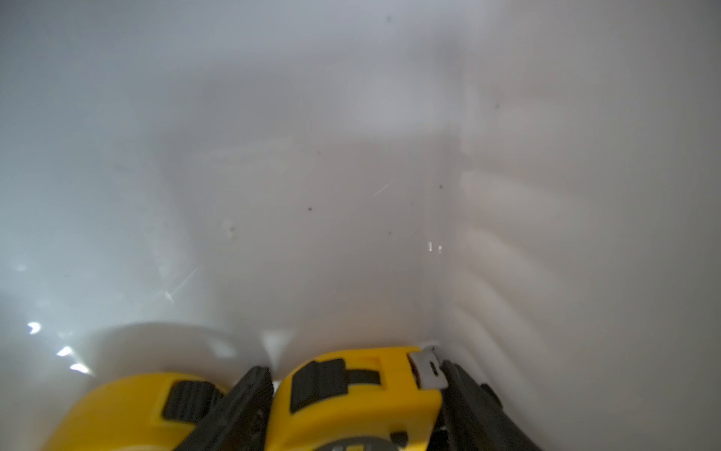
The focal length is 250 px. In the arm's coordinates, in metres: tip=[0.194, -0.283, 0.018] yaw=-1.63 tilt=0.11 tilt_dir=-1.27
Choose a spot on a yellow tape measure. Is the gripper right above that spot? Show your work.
Yellow tape measure: at (359, 398)
Going straight down, the gripper lands at: (356, 378)
Error right in the image: about -0.001 m
Error up in the image: about 0.016 m (measured in the arm's xy plane; from this camera angle, the point appears below the landing spot)
Image right, in the arm's axes = (cos(yaw), sin(yaw)) = (cos(-1.63), sin(-1.63)) = (-0.059, -0.998)
Image up, in the arm's axes = (-sin(yaw), cos(yaw)) = (0.998, -0.059)
Move = error right * image right + error up * image up = -0.001 * (-0.059, -0.998) + 0.016 * (0.998, -0.059) = (0.016, 0.000) m
Target = tip + move = (0.194, -0.283) + (0.016, 0.000) = (0.210, -0.283) m
Length of the move = sqrt(0.016^2 + 0.000^2) = 0.016 m
Lined up (within 0.02 m)? 0.016 < 0.02, so yes
